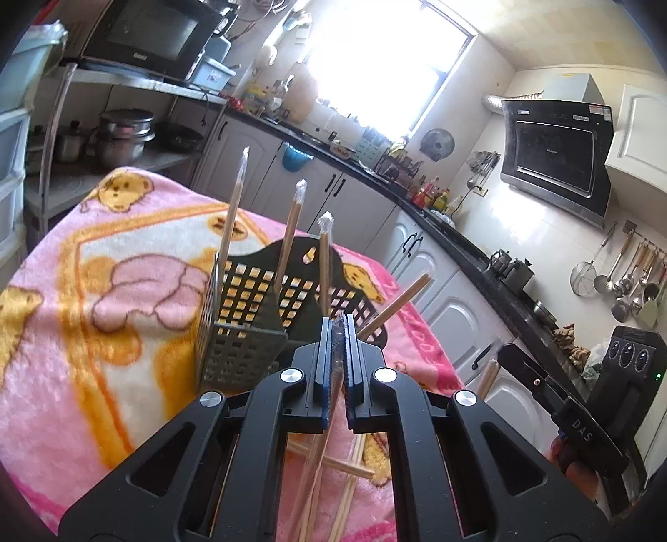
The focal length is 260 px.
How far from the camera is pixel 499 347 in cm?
15.5

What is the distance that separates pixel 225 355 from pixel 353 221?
1.512 meters

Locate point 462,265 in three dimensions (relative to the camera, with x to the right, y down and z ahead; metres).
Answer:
(0.482, -0.001, 0.871)

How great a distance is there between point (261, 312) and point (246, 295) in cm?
2.3

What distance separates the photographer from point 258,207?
1.563m

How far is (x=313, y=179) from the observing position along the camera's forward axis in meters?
1.496

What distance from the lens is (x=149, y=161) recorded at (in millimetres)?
833

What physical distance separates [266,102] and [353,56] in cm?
89.4

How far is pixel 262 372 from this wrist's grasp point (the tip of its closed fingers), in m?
0.130

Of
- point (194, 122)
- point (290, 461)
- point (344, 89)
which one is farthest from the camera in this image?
point (344, 89)

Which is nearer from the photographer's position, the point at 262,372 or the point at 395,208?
the point at 262,372

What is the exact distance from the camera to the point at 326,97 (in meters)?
1.782

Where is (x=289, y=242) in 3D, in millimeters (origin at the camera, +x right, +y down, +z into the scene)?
(-38, -21, 224)

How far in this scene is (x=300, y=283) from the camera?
0.263 m

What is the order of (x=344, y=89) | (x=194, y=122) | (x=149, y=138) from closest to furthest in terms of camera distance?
(x=149, y=138), (x=194, y=122), (x=344, y=89)

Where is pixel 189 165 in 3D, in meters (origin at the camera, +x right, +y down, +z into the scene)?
(-0.891, -0.623, 1.331)

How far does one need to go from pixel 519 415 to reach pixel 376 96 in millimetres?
2276

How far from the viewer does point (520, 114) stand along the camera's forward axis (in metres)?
1.047

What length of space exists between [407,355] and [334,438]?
10.32 inches

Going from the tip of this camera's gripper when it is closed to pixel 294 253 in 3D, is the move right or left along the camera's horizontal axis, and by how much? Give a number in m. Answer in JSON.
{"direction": "left", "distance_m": 0.036}

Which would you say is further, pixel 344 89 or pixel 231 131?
pixel 344 89

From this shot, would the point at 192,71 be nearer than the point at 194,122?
Yes

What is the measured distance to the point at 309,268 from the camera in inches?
10.10

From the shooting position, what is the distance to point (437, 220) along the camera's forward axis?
1.248m

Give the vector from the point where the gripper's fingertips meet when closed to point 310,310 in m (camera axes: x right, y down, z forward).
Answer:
(-0.023, 0.012, 0.135)

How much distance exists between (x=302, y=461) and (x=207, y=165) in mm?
1625

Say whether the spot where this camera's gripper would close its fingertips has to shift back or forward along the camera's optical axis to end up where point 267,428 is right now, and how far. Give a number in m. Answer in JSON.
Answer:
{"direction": "back", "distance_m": 0.075}
